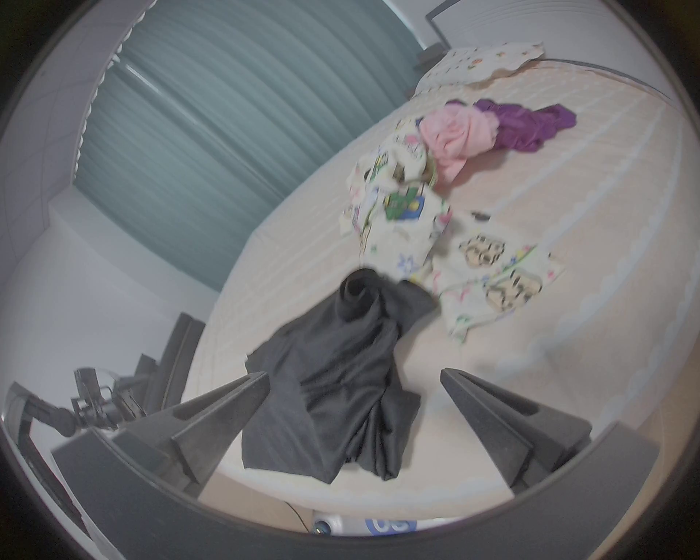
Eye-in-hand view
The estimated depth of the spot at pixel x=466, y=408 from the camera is 7 cm.
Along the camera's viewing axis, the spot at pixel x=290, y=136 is 121 cm out.
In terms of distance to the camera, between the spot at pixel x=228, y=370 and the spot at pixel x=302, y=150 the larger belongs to the spot at pixel x=302, y=150.
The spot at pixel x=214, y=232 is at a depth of 168 cm.
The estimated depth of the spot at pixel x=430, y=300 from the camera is 15 cm.
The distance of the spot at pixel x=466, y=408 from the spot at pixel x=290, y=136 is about 171 cm.
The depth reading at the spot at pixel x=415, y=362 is 16 cm.
